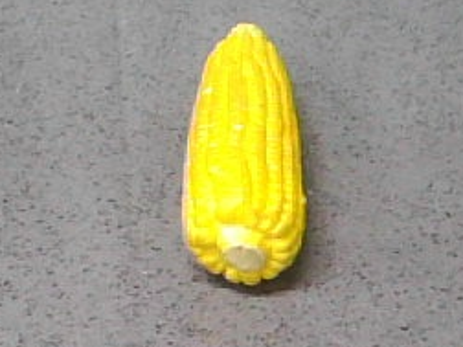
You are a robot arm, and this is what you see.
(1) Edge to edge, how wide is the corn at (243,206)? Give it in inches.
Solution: 1.9 inches
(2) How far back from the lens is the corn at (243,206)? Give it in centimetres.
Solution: 35.3 centimetres
